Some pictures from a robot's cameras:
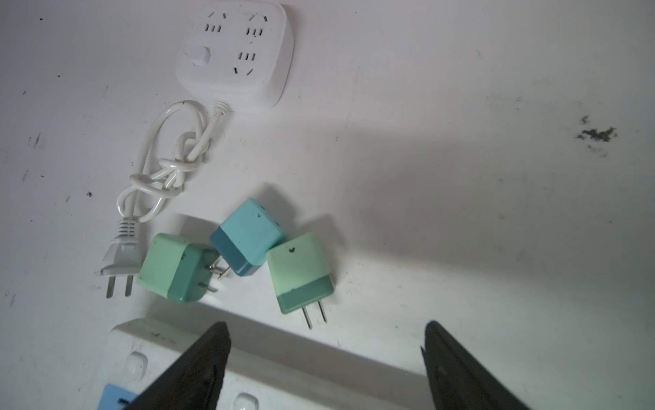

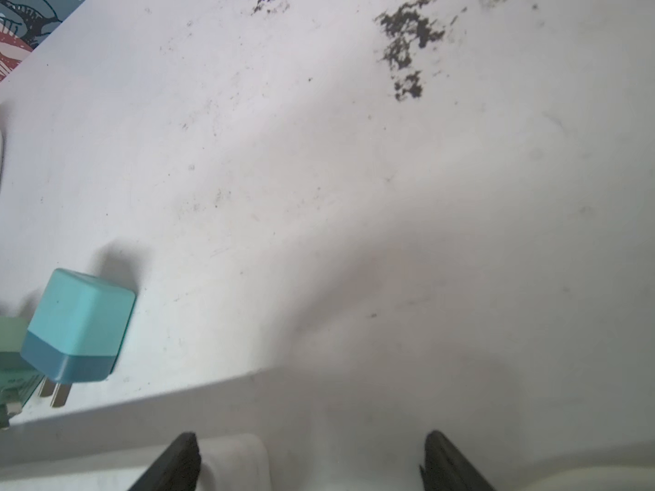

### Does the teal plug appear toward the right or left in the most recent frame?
left

